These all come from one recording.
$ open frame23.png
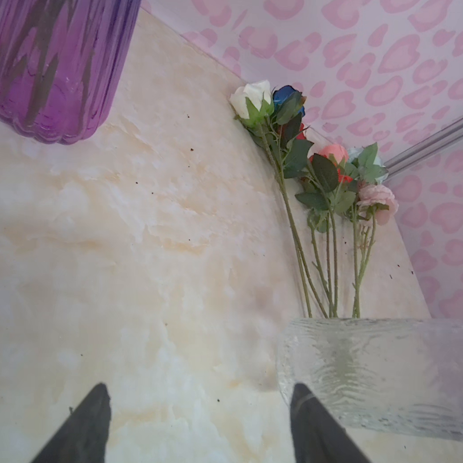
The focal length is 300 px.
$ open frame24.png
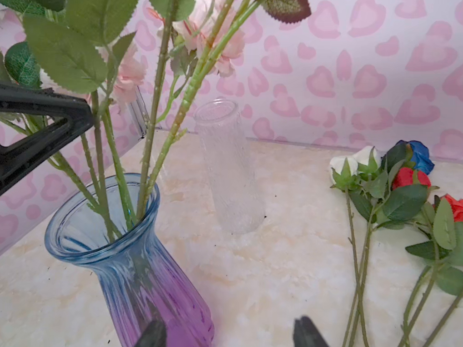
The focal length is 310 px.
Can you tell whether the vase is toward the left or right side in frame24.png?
left
